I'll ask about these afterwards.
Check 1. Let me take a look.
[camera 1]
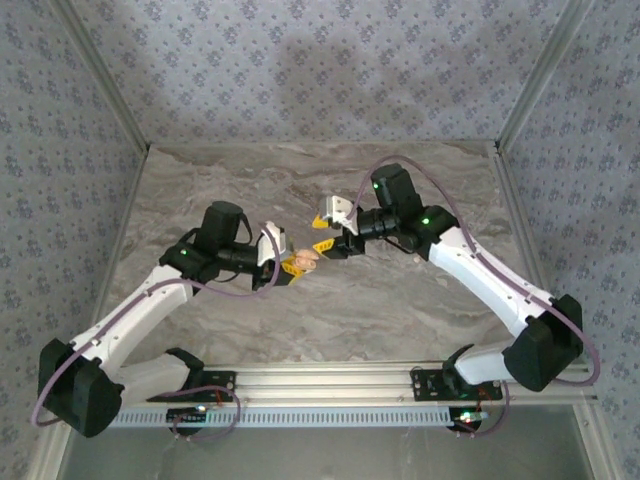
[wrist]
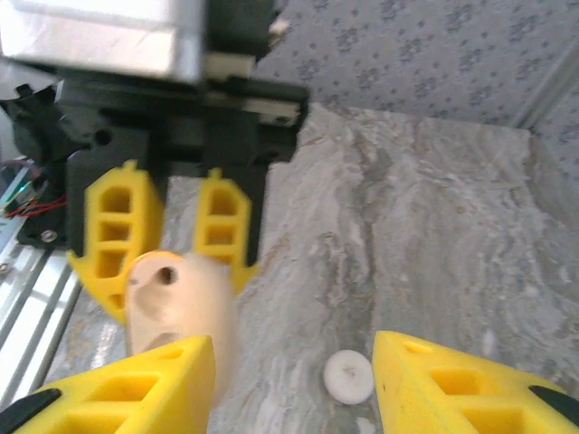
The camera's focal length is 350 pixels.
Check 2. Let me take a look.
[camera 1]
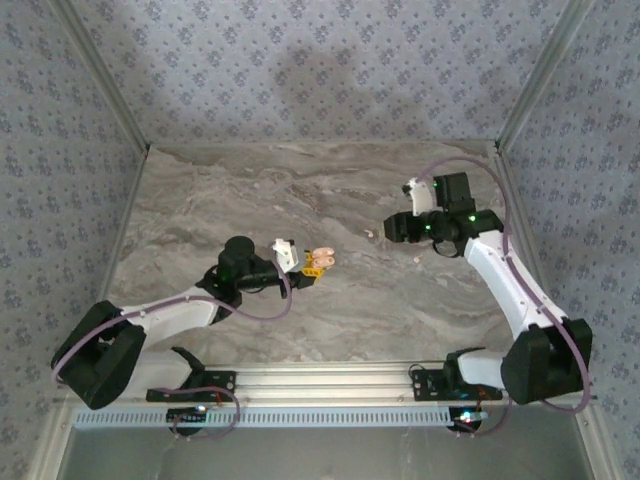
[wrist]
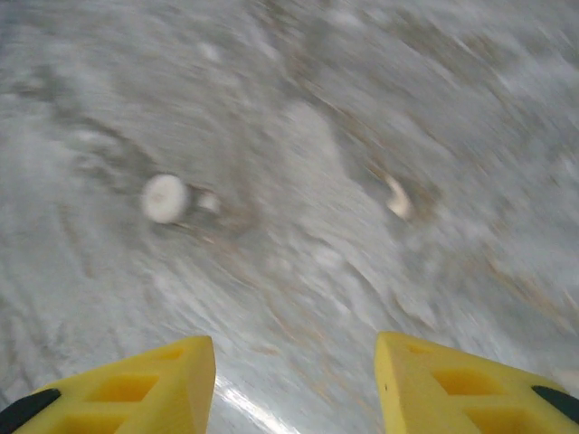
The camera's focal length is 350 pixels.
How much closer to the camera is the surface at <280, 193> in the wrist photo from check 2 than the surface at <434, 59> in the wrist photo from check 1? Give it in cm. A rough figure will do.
32
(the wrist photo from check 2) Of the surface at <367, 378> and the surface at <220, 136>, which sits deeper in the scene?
surface at <220, 136>
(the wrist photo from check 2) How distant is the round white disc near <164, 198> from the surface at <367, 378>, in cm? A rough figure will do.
24
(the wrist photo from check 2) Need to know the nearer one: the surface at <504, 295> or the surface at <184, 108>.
surface at <504, 295>
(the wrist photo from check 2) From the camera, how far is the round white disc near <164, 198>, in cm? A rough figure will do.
34
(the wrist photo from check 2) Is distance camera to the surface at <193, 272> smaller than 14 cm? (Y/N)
N.
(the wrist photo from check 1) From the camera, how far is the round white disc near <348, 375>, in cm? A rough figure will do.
33
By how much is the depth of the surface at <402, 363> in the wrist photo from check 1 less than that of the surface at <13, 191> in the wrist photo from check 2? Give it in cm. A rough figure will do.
41
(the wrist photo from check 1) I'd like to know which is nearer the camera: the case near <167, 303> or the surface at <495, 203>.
case near <167, 303>
